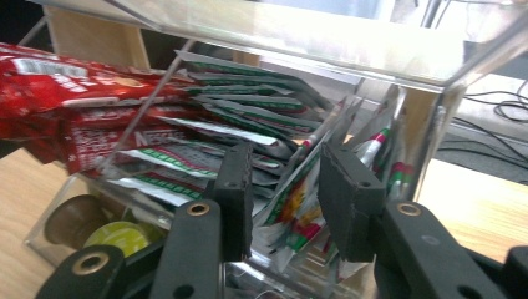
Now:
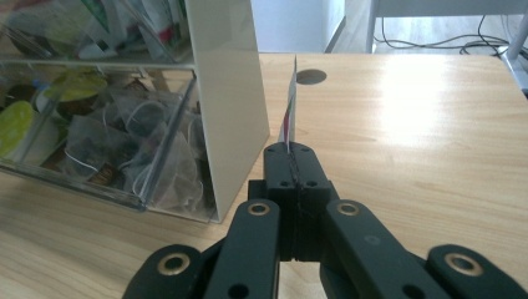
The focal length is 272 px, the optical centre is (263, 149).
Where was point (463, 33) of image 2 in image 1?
[501, 88]
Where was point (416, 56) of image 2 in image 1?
[499, 182]
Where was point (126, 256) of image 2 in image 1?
out of view
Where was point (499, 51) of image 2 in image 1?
out of view
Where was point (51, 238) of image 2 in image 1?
out of view
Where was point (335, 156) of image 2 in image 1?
out of view
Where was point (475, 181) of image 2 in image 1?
out of view
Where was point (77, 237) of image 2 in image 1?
out of view
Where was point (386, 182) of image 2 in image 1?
out of view
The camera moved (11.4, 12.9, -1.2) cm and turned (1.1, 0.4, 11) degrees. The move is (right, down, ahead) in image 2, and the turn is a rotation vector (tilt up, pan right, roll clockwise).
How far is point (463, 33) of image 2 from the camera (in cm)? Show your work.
Match in image 1: (501, 88)
Lens distortion: small
Corrected for the turn = (501, 88) rotated by (-1.1, -0.4, -11) degrees = (481, 50)
Shift in x = 481 - 463 = 18 px
Pixels from centre = 481 - 263 = 218 px
Depth = (focal length * move right - pixels from centre * move ahead) / shift = (272 * 11.4 - 218 * (-1.2)) / 18 = (3100.8 - (-261.6)) / 18 = 3362.4 / 18 = 186.8 cm
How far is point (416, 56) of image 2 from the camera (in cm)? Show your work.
Match in image 1: (499, 182)
Lens distortion: small
Corrected for the turn = (499, 182) rotated by (-1.1, -0.4, -11) degrees = (498, 142)
Shift in y = 142 - 56 = 86 px
Pixels from centre = 142 - 149 = -7 px
Depth = (focal length * move down - pixels from centre * move ahead) / shift = (272 * 12.9 - (-7) * (-1.2)) / 86 = (3508.8 - 8.4) / 86 = 3500.4 / 86 = 40.7 cm
